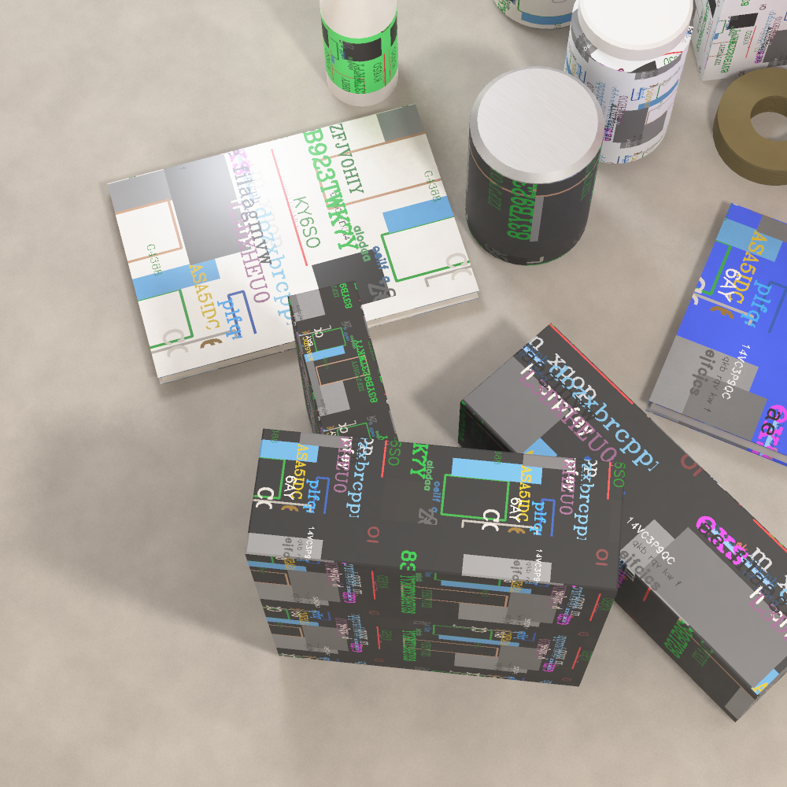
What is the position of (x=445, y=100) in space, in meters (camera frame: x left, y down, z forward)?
(-0.033, -0.183, 1.075)

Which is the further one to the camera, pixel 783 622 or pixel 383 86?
pixel 383 86

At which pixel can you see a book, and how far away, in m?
[288,239], 1.029 m

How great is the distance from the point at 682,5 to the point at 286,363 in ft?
0.992

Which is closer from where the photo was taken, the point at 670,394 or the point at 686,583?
the point at 686,583

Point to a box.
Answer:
[434,555]

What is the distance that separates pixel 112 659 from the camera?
0.947 metres

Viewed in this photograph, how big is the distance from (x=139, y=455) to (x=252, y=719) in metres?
0.167

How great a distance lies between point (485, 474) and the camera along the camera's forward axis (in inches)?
30.45

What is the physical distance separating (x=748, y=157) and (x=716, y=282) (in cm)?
8.5

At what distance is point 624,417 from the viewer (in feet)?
3.031

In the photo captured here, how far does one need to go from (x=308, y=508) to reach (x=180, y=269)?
29.6cm

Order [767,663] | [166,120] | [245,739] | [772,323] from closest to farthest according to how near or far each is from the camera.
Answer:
[767,663] < [245,739] < [772,323] < [166,120]

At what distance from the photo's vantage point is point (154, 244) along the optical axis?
40.50 inches

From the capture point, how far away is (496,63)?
108.5cm

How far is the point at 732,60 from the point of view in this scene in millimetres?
1059

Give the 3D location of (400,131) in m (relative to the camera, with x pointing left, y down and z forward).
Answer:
(-0.004, -0.160, 1.055)

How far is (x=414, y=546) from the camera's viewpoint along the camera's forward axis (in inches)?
29.99

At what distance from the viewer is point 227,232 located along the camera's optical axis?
1.031 m
